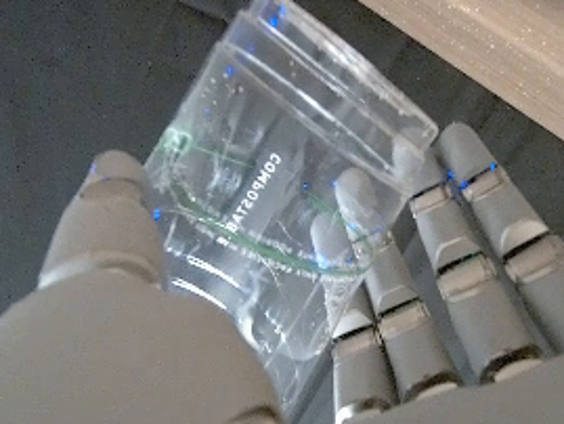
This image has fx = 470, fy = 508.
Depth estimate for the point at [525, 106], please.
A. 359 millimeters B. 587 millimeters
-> A
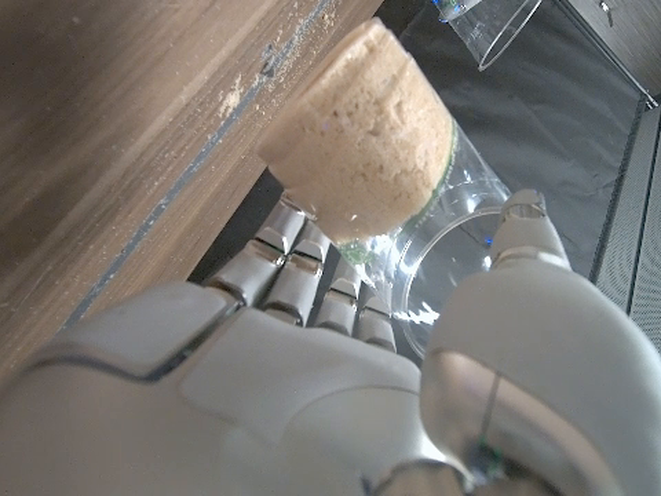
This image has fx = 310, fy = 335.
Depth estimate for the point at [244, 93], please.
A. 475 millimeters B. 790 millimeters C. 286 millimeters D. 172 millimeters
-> C
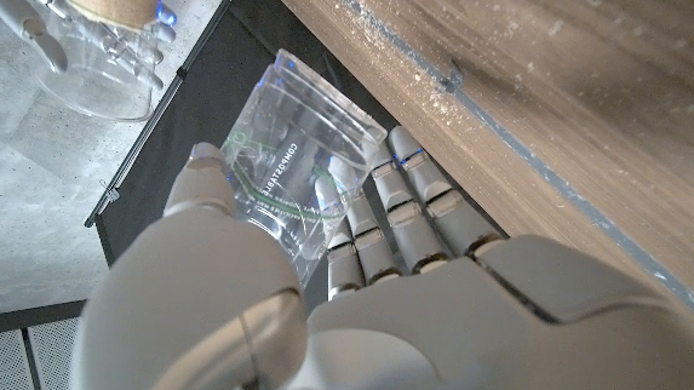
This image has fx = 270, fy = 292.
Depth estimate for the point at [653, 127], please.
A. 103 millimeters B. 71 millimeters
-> A
